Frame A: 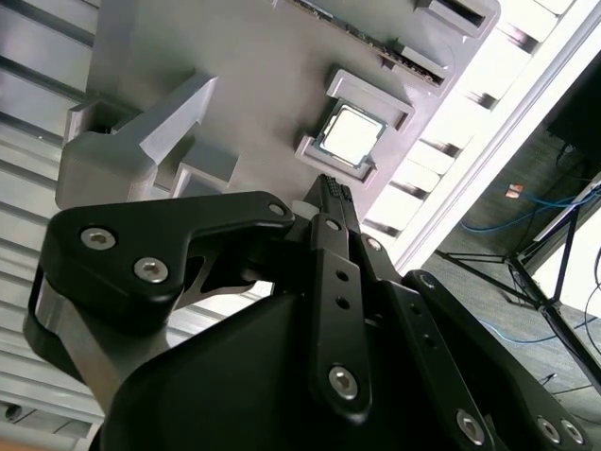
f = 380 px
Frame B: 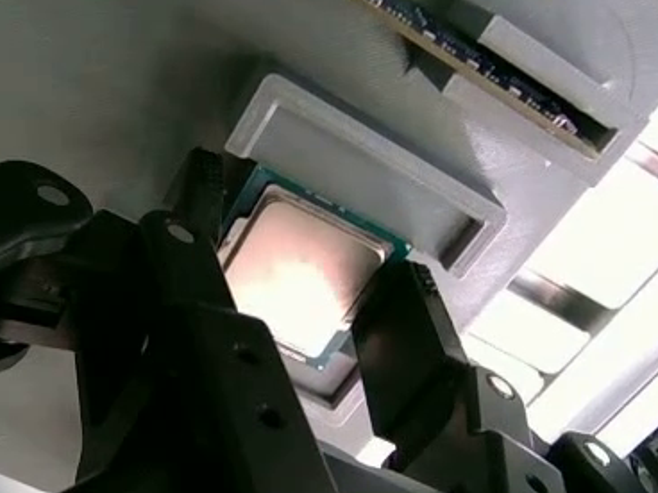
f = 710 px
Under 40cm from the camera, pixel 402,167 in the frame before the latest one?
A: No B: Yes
B: Yes
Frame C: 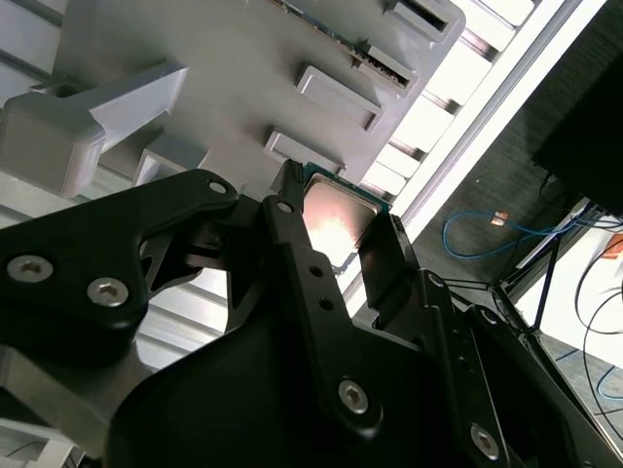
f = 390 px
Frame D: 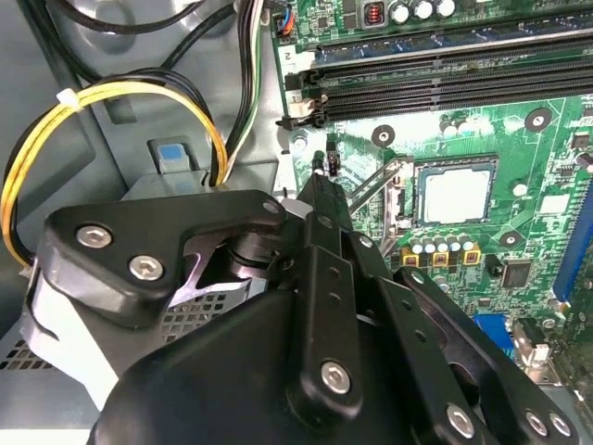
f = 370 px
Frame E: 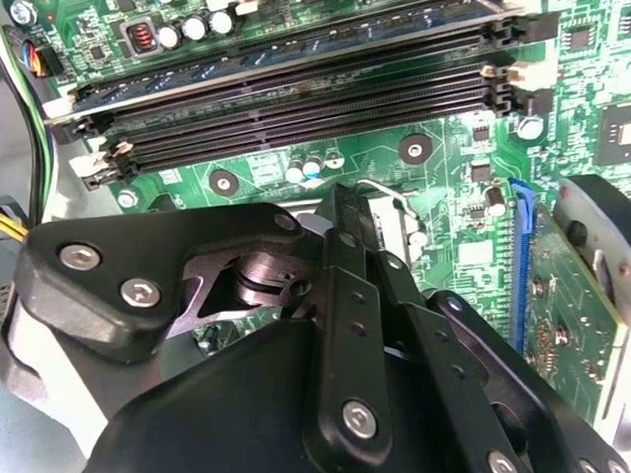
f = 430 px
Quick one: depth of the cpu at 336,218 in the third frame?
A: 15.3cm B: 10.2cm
A: 15.3cm
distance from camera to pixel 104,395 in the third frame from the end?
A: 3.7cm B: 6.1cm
B: 6.1cm
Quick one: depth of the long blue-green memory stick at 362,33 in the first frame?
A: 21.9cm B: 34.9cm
A: 21.9cm
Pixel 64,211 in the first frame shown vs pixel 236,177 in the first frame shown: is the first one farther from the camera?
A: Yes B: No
B: No
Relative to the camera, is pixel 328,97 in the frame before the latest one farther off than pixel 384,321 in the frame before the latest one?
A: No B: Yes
B: Yes
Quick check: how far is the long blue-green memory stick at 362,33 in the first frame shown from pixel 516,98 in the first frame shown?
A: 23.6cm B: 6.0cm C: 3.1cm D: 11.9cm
D: 11.9cm
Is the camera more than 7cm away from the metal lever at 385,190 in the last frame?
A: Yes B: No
A: Yes
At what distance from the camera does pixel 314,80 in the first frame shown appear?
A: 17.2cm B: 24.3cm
B: 24.3cm
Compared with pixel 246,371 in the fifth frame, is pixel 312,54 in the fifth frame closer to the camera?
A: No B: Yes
A: No
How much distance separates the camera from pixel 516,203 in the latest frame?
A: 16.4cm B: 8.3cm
A: 16.4cm
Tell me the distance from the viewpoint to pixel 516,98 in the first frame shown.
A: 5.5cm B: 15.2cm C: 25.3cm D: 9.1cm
C: 25.3cm
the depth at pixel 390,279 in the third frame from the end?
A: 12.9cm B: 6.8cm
A: 12.9cm
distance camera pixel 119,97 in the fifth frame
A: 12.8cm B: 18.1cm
A: 12.8cm
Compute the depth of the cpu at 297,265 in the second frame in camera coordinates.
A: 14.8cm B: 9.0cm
A: 14.8cm
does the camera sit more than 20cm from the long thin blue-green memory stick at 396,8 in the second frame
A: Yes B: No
B: No
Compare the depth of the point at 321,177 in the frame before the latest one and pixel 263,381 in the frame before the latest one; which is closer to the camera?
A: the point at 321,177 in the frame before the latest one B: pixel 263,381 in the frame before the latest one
B: pixel 263,381 in the frame before the latest one
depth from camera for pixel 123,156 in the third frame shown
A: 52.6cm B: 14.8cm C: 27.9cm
C: 27.9cm
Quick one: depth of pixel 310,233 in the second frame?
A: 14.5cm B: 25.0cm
A: 14.5cm
